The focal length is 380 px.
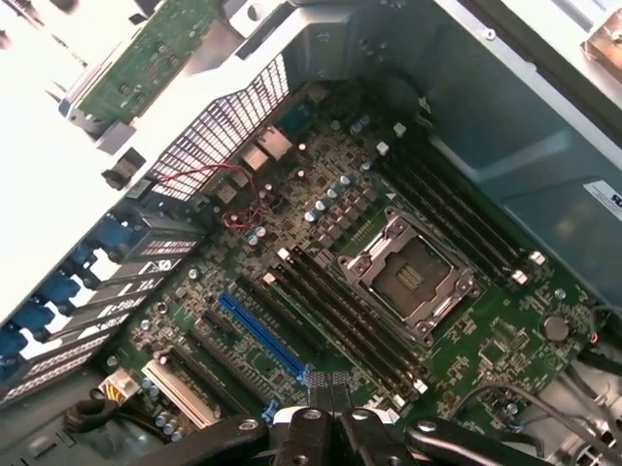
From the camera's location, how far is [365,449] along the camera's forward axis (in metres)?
0.082

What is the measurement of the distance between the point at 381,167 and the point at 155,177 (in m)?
0.184

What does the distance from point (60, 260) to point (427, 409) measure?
0.282 m

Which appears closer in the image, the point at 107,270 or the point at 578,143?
the point at 578,143

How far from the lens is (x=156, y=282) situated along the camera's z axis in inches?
11.96

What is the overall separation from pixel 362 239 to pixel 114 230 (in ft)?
0.610

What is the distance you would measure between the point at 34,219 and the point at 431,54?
0.349m

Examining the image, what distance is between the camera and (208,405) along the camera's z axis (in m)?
0.315

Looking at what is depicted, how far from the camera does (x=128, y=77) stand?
0.922ft

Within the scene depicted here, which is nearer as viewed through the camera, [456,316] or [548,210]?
[548,210]

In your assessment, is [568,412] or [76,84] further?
[568,412]

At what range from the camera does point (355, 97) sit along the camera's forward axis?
31.9cm

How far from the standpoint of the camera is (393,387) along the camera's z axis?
306 mm

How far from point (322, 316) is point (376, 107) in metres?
0.179

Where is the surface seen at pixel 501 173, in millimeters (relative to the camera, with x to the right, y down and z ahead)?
(136, -46, 272)

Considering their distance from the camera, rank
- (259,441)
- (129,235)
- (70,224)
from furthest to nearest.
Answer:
(129,235) → (70,224) → (259,441)

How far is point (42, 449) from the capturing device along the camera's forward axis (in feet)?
0.766

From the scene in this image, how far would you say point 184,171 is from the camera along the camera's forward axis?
0.211 meters

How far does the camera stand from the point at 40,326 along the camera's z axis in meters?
0.205

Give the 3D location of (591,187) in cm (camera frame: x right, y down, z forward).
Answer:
(15.5, -2.7, 20.8)

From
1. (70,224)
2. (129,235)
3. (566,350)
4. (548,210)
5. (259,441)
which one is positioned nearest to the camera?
(259,441)

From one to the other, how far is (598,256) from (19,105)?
48.5cm

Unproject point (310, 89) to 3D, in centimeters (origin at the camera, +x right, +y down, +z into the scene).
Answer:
(0.0, -11.5, 29.6)
